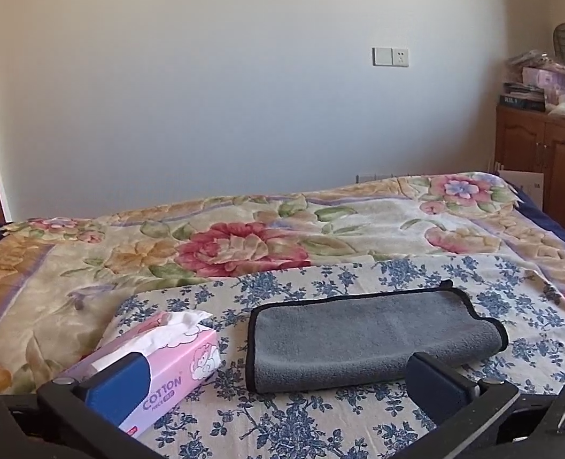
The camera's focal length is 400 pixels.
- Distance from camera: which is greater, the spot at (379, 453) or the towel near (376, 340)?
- The towel near (376, 340)
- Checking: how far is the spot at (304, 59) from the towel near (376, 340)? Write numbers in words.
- One hundred forty-five centimetres
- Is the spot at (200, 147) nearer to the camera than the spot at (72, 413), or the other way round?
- The spot at (72, 413)
